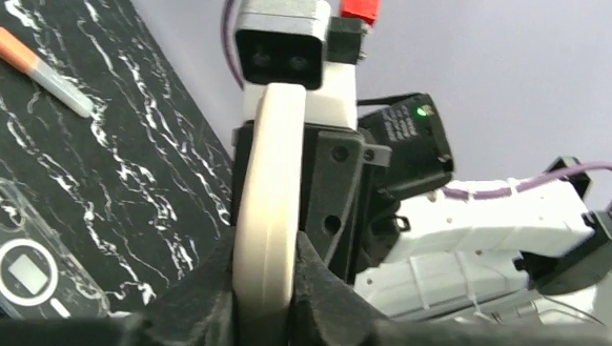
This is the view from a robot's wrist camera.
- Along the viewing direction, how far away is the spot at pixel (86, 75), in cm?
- roughly 51.4cm
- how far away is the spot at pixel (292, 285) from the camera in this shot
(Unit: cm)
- roughly 9.4cm
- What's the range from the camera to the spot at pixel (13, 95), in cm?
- roughly 40.9cm
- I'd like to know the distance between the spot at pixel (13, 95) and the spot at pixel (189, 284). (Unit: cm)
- roughly 41.6cm
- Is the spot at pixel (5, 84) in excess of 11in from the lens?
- yes
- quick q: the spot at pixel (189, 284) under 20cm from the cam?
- yes
